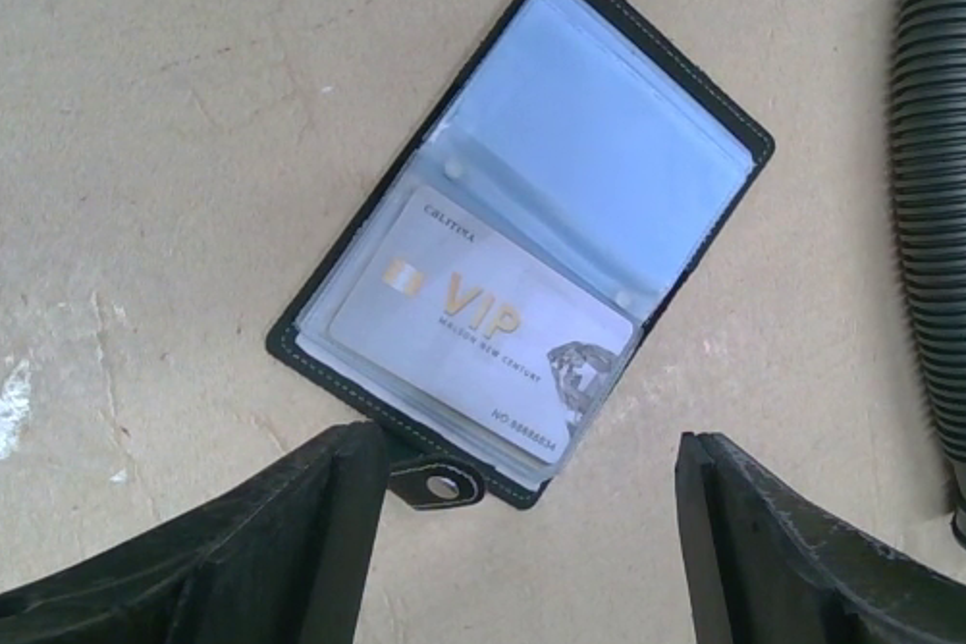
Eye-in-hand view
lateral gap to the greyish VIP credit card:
left 1.0 inches
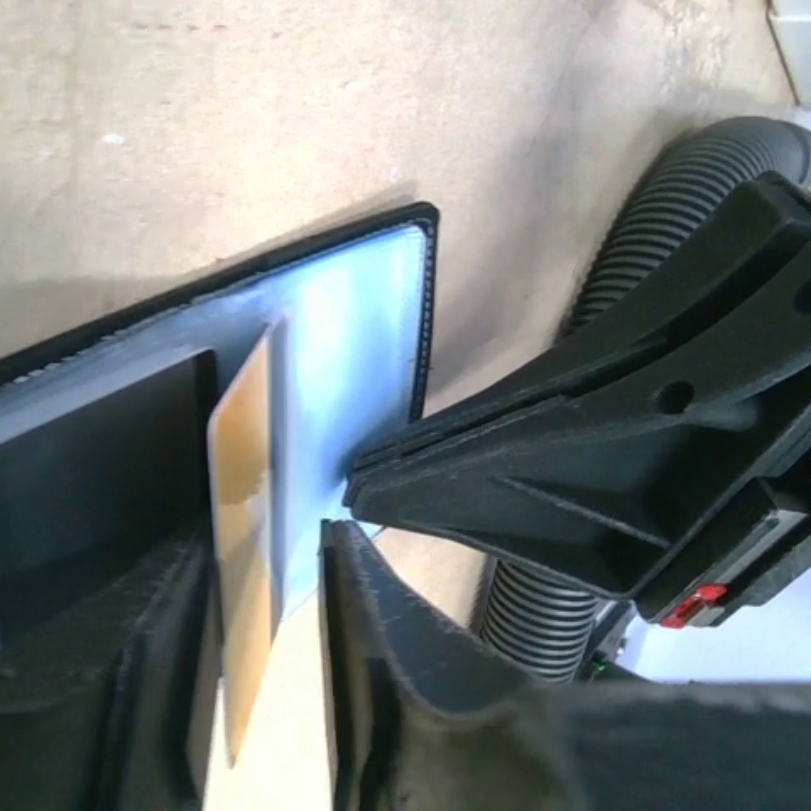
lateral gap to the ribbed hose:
right 4.1 inches
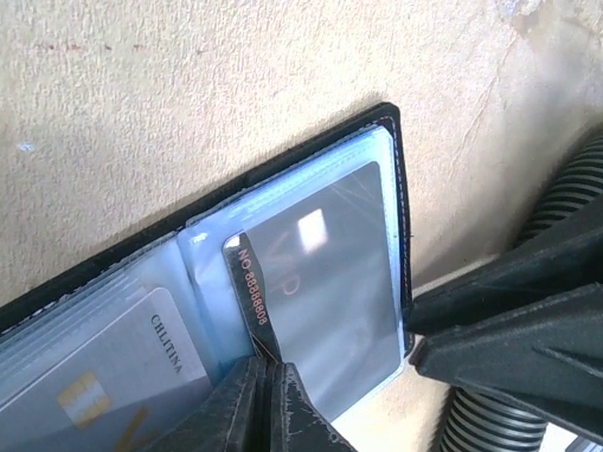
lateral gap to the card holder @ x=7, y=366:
left 1.9 inches
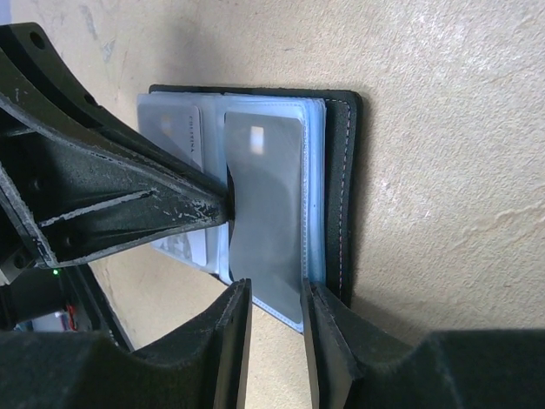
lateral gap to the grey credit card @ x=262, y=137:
left 0.2 inches
